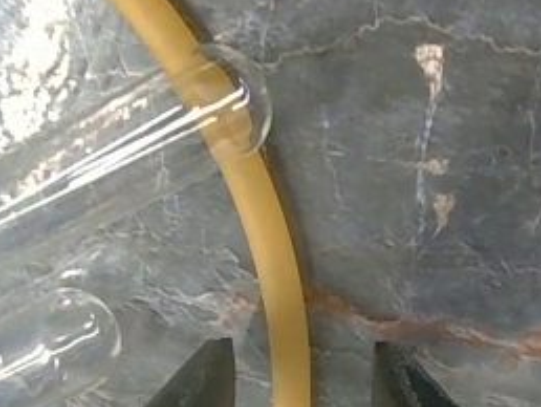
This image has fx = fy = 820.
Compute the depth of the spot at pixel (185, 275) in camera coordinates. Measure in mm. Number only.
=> 155
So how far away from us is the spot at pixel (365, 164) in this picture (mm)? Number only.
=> 140
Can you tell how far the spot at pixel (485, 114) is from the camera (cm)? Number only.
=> 13.2
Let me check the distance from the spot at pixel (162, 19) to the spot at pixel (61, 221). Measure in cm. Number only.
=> 4.5
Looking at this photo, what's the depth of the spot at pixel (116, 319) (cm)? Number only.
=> 16.2
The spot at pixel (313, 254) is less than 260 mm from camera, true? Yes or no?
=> Yes
